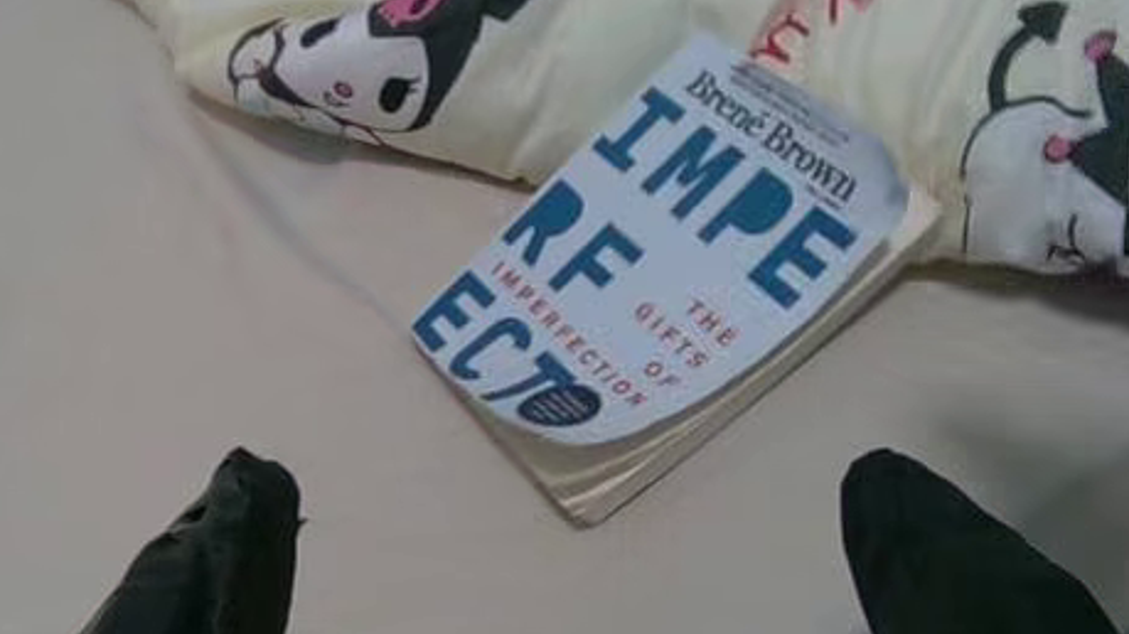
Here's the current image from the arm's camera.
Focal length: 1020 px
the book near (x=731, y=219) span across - 19.6 cm
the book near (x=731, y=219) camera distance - 42.4 cm
